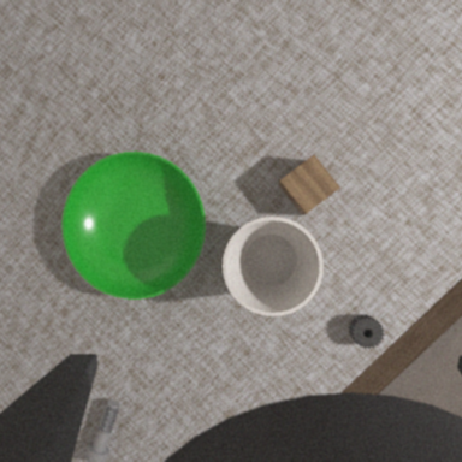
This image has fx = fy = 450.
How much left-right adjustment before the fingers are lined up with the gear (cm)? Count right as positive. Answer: 15
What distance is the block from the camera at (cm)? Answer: 45
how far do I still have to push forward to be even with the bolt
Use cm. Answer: 30
